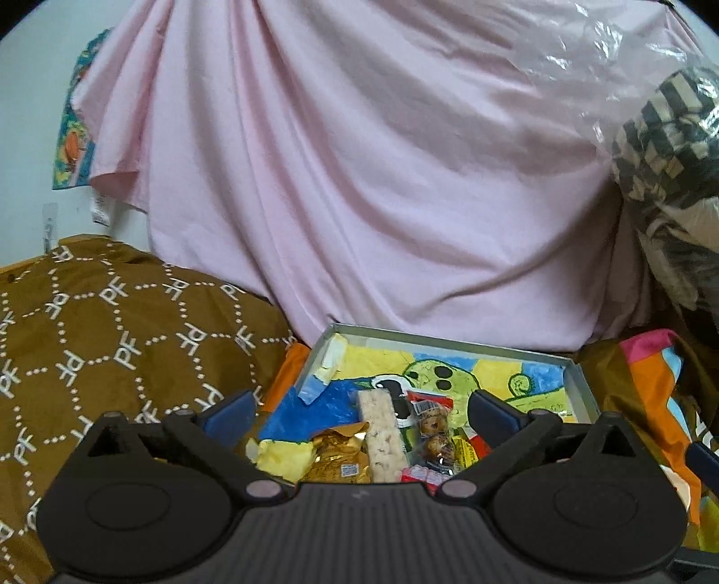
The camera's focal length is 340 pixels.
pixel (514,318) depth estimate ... 44.6 cm
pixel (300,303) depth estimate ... 44.1 cm
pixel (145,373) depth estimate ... 27.5 cm
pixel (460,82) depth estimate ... 38.5 cm
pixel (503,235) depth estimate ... 42.6 cm
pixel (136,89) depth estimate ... 35.3 cm
